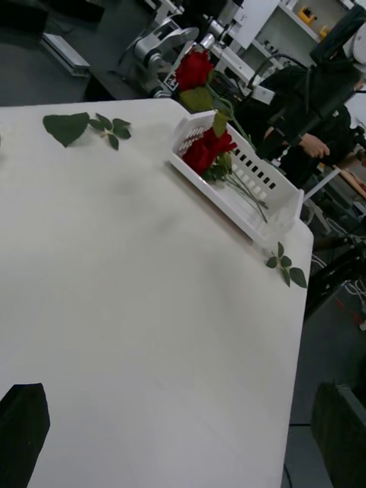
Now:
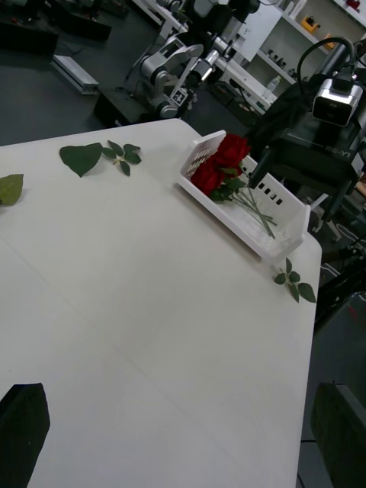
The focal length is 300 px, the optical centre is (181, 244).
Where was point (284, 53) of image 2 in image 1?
[280, 45]
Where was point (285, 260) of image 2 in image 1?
[277, 244]
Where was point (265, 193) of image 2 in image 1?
[258, 176]
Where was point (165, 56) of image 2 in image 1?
[159, 38]
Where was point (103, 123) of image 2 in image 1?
hidden
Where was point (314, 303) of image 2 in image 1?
[305, 289]
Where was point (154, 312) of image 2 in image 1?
[140, 288]
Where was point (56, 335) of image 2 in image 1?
[32, 307]
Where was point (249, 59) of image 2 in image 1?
[245, 47]
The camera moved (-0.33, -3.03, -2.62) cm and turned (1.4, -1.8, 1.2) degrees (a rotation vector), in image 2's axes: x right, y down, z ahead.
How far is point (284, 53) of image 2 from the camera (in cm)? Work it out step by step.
In image 1: (280, 45)
Lens distortion: small
Corrected for the turn = (280, 45) rotated by (-1.4, 1.8, -1.2) degrees = (285, 51)
Shift in y = 51 - 53 = -2 px, too small to triangulate
Estimated depth: about 507.8 cm
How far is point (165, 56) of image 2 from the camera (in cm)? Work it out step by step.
In image 1: (159, 38)
Lens distortion: small
Corrected for the turn = (159, 38) rotated by (-1.4, 1.8, -1.2) degrees = (165, 49)
Shift in y = 49 - 56 = -7 px, too small to triangulate
Estimated depth: about 201.0 cm
